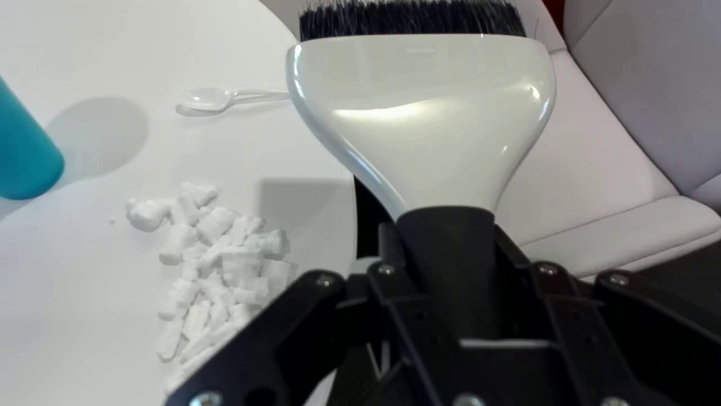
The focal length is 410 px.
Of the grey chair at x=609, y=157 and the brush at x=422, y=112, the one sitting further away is the grey chair.
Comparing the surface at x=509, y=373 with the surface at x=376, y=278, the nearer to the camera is the surface at x=509, y=373.
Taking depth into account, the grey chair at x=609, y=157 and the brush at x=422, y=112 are 783 millimetres apart.
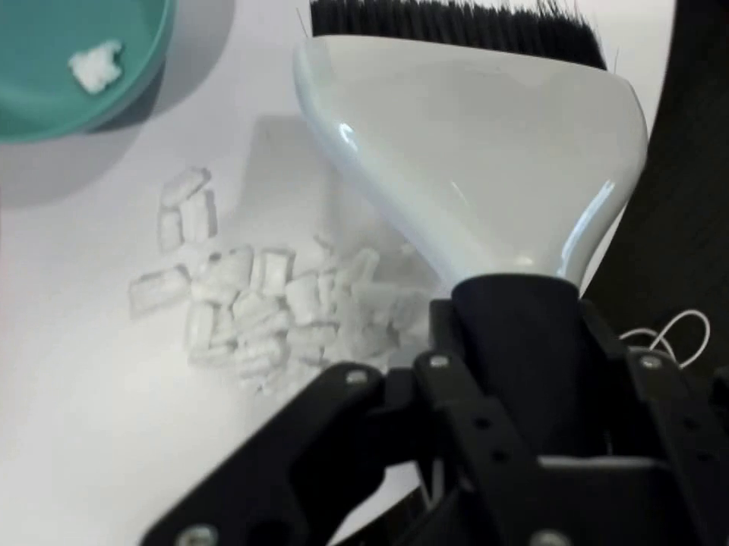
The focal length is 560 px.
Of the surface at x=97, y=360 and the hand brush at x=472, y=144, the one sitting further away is the surface at x=97, y=360.
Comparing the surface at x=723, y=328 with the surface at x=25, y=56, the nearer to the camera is the surface at x=25, y=56.
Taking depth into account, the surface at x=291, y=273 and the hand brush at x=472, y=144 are 237 millimetres apart.
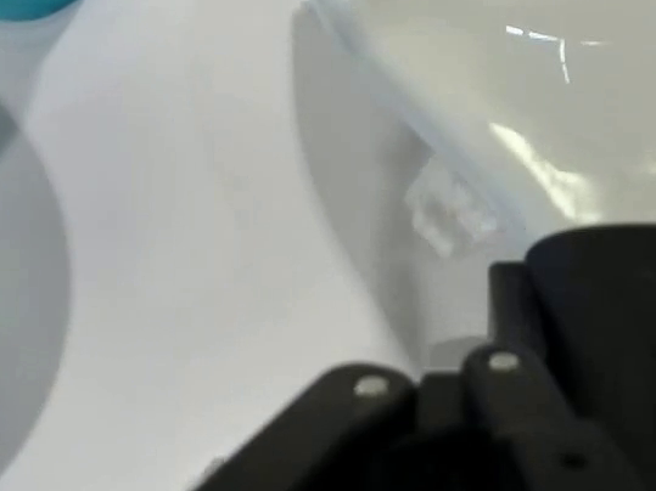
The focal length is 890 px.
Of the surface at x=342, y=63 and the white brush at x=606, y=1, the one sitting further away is the surface at x=342, y=63.
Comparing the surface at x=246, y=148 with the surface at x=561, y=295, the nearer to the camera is the surface at x=561, y=295.
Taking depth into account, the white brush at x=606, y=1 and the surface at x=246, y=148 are 162 millimetres apart.
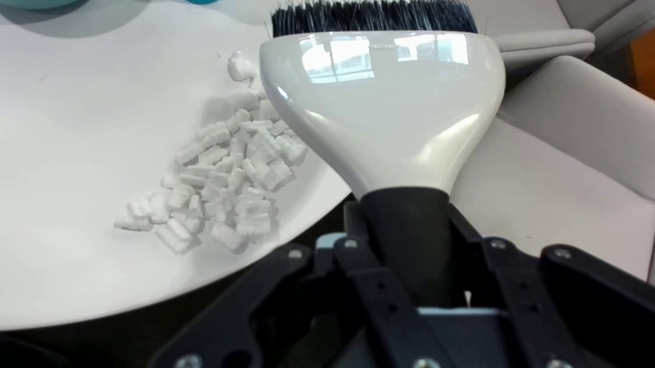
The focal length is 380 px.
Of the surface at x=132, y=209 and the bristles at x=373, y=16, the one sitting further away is the surface at x=132, y=209.
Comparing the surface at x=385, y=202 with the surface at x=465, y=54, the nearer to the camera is the surface at x=385, y=202.
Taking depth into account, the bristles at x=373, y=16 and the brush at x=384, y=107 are 53 millimetres apart.
